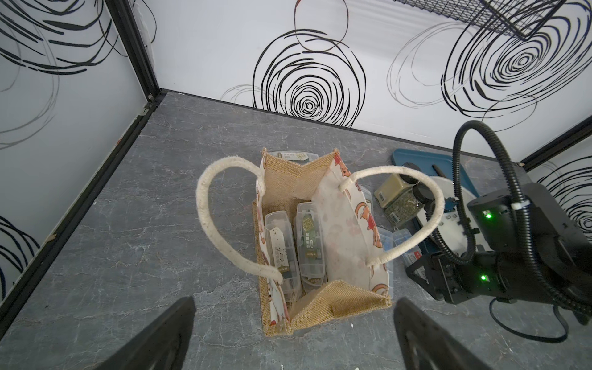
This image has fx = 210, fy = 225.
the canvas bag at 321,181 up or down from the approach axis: down
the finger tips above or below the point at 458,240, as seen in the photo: below
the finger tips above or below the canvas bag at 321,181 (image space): below
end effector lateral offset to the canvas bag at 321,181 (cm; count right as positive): 5.1
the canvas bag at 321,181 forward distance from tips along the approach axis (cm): 28.2
